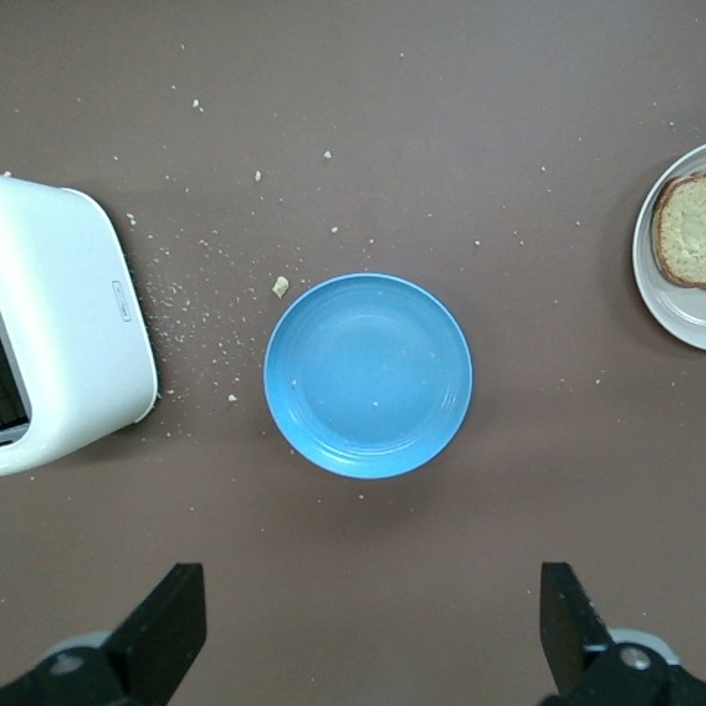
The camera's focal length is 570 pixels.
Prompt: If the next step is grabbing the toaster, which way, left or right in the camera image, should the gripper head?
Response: left

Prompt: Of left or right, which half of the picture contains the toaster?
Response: left

